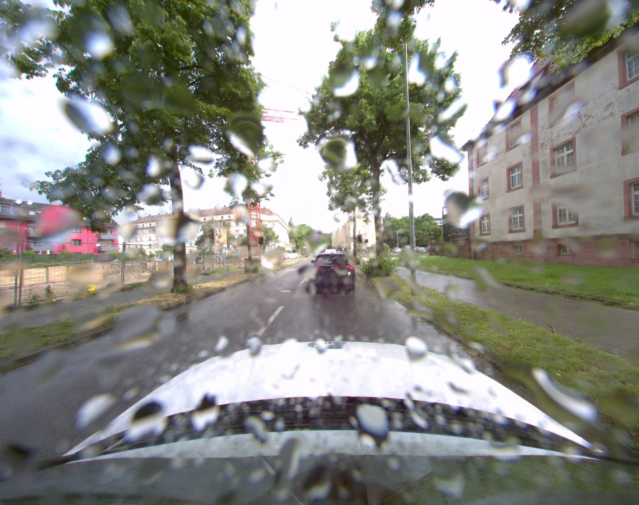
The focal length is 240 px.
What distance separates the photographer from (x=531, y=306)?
5.54 metres

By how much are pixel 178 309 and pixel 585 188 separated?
21674 mm

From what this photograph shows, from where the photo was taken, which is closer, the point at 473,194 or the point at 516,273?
the point at 516,273

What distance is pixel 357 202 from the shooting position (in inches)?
959

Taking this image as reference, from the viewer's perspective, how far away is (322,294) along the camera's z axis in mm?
8684

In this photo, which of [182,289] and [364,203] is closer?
[182,289]

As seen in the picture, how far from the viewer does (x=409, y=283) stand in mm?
9800

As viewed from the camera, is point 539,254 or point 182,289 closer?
point 182,289

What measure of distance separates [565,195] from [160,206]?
22804 millimetres

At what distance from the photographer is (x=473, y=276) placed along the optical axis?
1056 centimetres

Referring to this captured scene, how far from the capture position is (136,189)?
23.4 feet

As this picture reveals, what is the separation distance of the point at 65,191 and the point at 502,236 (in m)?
26.5

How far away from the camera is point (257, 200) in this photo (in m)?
16.6

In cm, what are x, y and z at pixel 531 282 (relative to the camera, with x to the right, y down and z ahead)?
(686, 102, 790)

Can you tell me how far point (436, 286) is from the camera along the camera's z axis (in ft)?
29.1

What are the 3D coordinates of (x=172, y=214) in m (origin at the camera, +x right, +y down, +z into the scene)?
(-5.71, -1.36, 9.03)

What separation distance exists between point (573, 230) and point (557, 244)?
1.24 meters

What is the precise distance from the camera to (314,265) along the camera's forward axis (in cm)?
881

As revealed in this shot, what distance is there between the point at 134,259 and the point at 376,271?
72.1 meters

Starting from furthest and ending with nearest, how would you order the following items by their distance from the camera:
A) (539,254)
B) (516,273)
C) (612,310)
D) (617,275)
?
1. (539,254)
2. (516,273)
3. (617,275)
4. (612,310)

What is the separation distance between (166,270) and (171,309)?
6342 cm

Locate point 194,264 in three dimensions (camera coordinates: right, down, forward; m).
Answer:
(-31.00, 3.14, 57.12)

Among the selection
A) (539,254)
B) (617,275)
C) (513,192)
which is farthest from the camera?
(513,192)
